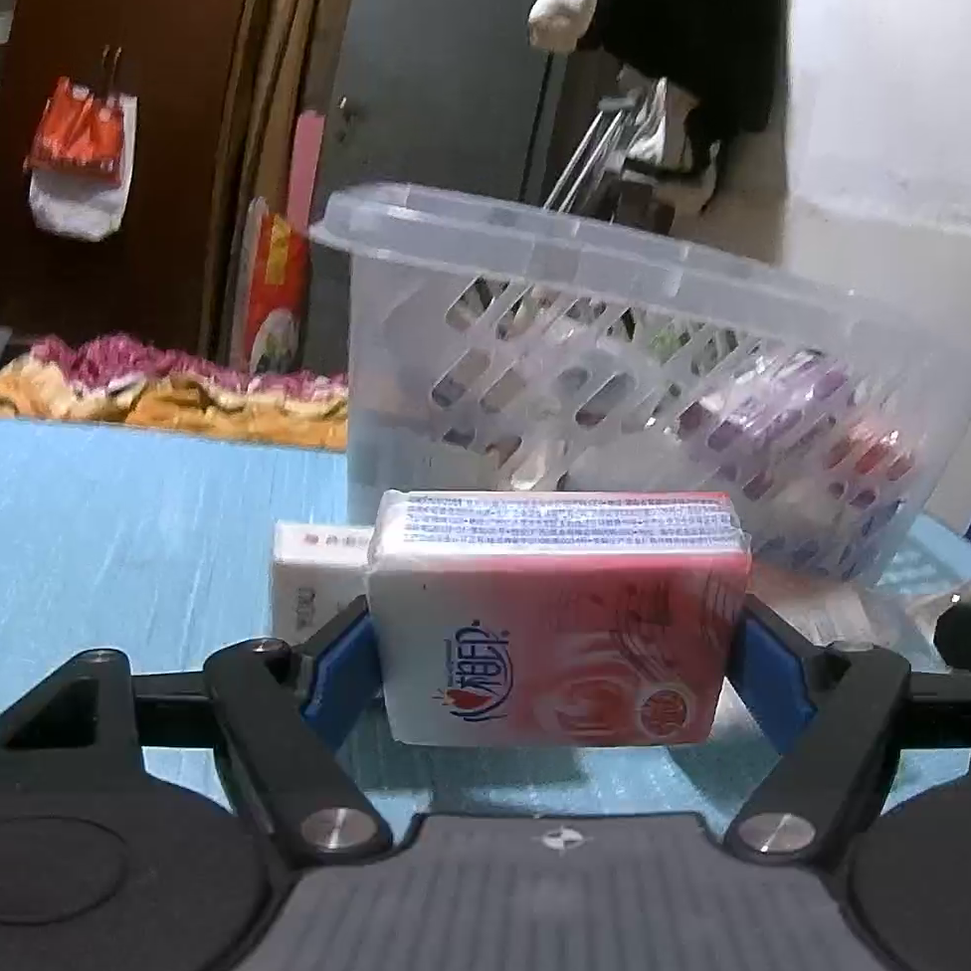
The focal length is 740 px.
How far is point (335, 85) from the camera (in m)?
2.265
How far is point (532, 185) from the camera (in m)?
2.657
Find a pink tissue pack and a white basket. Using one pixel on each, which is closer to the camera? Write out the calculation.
Pink tissue pack: pixel (524, 616), depth ~ 12.8 cm
White basket: pixel (524, 347), depth ~ 23.7 cm
Compare the depths: 12.8 < 23.7
Closer to the camera: pink tissue pack
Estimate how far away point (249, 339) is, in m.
2.303
